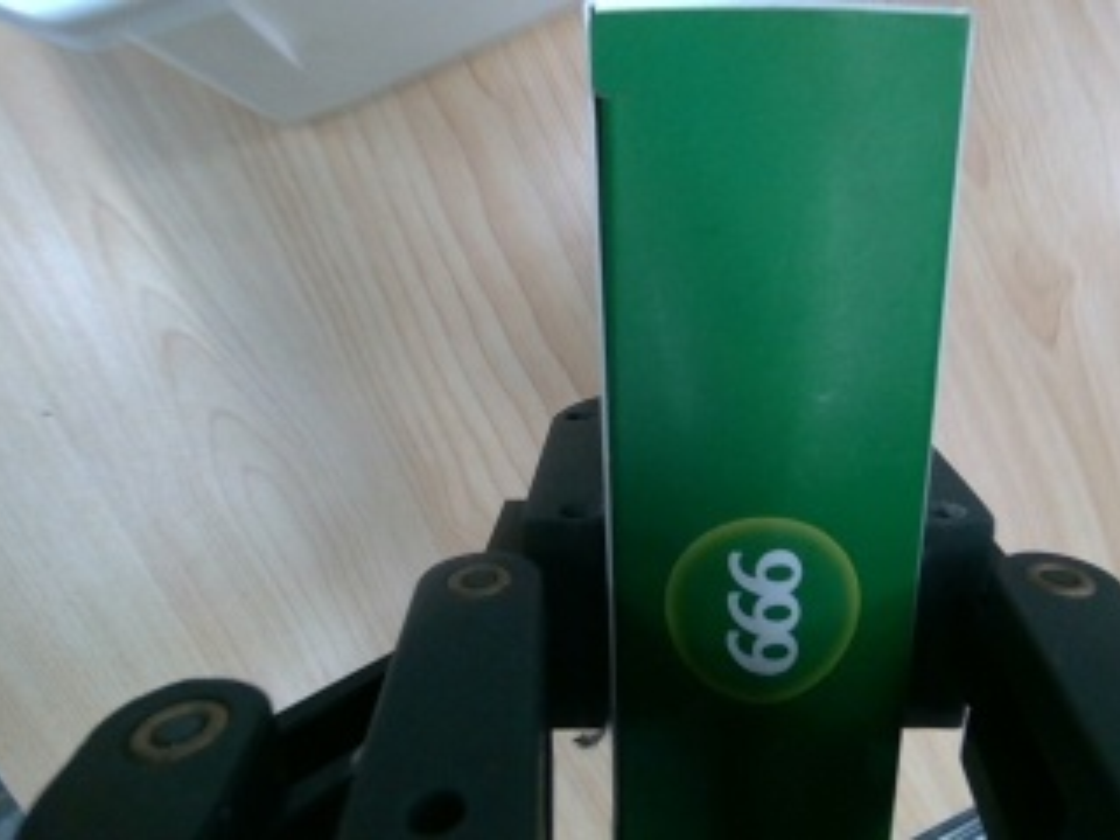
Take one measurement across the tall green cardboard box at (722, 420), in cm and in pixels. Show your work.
Physical size: about 2.8 cm
Opposite edges: (607, 420), (929, 420)
Size in pixels = 929 - 607 = 322 px
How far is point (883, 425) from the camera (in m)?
0.067
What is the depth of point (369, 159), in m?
0.250
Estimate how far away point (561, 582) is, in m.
0.081
